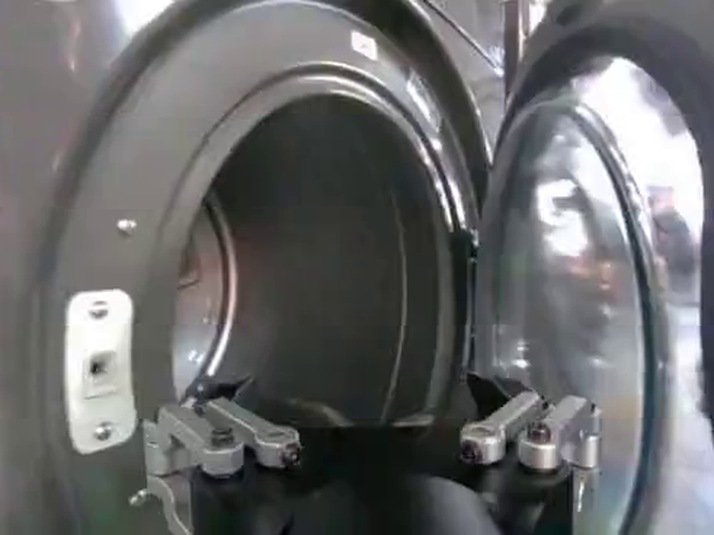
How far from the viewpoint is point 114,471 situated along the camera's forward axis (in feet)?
0.83

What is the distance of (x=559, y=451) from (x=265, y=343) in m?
0.87

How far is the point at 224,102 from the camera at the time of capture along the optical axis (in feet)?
1.00

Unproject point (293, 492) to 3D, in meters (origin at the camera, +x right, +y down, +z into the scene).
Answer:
(-0.017, 0.058, 0.123)

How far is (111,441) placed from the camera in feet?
0.83

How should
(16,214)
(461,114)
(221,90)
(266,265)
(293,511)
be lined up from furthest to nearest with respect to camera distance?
(266,265), (461,114), (221,90), (16,214), (293,511)

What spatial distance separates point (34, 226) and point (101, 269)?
39 millimetres

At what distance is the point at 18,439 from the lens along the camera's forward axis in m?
0.22

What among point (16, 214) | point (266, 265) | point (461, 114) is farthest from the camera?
point (266, 265)

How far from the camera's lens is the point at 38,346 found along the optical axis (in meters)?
0.22

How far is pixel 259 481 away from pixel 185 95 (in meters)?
0.23

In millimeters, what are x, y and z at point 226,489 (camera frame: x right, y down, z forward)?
(-34, 58, 124)

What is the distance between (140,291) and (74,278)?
0.117ft

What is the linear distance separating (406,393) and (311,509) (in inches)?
26.17

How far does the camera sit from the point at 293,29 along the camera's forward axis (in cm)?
34.8

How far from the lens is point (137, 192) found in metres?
0.26

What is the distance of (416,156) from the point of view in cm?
52.8

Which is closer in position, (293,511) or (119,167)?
(293,511)

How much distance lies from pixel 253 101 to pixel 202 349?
79.7 centimetres

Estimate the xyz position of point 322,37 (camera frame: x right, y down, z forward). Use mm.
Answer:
(-28, -181, 377)

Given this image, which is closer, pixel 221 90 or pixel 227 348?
pixel 221 90

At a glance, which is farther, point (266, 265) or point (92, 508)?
point (266, 265)

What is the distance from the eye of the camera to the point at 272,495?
12.2 centimetres
